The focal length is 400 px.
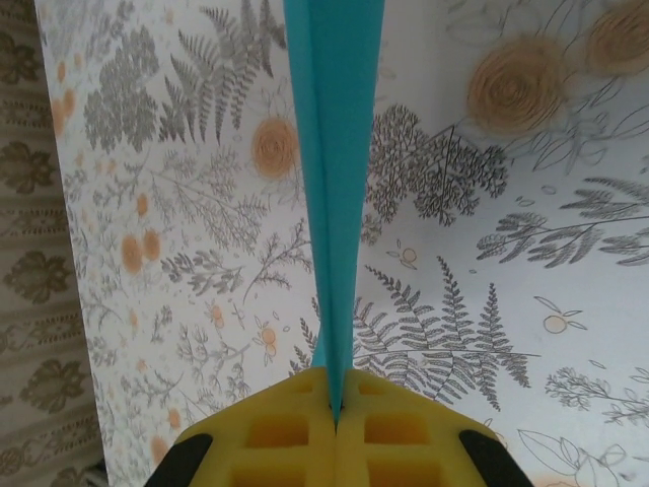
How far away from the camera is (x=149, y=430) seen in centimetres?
40.4

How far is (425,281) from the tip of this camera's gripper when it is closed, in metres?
0.122

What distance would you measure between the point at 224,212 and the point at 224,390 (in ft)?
0.471

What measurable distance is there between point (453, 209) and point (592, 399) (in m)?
0.100

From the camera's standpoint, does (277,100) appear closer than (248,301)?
Yes

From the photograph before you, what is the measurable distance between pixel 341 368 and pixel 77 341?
0.582 metres

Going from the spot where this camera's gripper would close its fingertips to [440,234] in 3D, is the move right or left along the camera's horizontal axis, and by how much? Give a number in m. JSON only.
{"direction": "right", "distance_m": 0.054}

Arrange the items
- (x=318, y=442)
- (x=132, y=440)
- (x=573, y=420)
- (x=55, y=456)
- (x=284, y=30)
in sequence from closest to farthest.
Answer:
(x=318, y=442) → (x=573, y=420) → (x=284, y=30) → (x=132, y=440) → (x=55, y=456)

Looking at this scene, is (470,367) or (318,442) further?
(470,367)

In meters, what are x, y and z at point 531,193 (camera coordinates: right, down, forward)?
(0.089, -0.022, 0.171)

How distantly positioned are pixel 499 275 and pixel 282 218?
139mm

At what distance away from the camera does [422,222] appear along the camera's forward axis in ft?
0.666

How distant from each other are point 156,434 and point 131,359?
0.080 metres

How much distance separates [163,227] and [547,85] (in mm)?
306

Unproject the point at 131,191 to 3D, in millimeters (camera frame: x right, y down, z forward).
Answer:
(-189, -51, 378)

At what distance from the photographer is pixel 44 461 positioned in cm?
48.7

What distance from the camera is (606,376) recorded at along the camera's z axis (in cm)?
16.1

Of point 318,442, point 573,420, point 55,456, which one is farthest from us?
point 55,456

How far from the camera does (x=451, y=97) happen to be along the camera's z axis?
0.187 metres

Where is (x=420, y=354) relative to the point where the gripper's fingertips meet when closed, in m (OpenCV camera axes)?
(0.047, 0.025, 0.117)

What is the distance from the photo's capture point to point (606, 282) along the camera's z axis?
15.8 cm

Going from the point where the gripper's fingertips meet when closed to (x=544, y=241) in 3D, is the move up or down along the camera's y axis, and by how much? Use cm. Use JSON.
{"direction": "up", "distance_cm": 3.5}

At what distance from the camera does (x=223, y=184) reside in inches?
11.58

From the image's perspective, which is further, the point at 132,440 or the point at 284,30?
the point at 132,440

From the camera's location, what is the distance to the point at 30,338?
1.613ft

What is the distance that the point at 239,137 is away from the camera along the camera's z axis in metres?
0.278

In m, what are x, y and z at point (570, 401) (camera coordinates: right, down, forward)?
(0.105, 0.068, 0.169)
